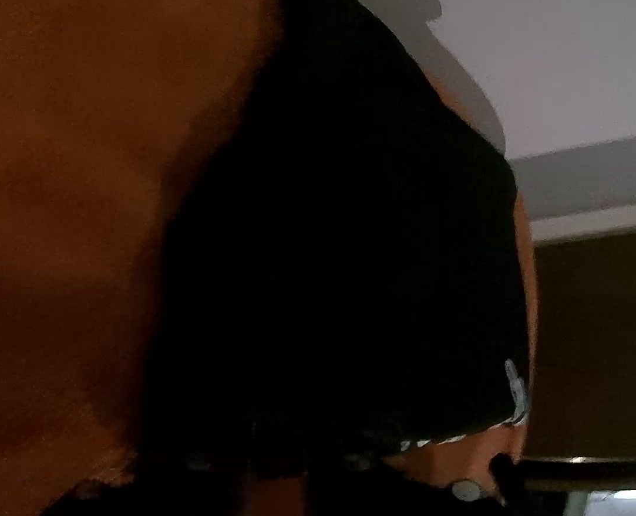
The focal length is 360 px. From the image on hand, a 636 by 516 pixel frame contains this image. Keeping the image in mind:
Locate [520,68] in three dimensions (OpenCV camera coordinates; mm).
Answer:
(314, -294, 435)

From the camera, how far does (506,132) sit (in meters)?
0.563

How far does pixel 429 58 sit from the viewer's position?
46.7cm

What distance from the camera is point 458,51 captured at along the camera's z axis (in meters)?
0.442

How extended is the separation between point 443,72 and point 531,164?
28.4cm

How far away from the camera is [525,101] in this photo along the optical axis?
49.0 centimetres

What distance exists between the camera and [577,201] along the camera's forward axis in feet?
2.208

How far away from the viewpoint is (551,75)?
1.392ft

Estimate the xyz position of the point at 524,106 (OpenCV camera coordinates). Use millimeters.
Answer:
(349, -260, 500)

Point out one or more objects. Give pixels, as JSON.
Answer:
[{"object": "black garment", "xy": [339, 252]}]

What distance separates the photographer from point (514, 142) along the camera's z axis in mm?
581

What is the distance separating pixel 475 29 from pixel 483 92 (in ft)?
0.398

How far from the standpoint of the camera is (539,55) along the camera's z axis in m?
0.403
